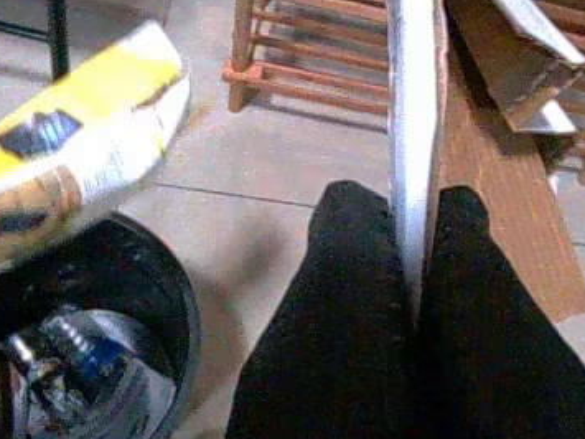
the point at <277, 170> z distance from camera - 90.1 cm
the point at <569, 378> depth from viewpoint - 6.2 cm
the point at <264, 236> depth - 86.7 cm
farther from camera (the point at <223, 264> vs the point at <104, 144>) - The point at <223, 264>
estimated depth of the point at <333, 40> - 95.8 cm
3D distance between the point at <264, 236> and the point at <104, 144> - 50.2 cm
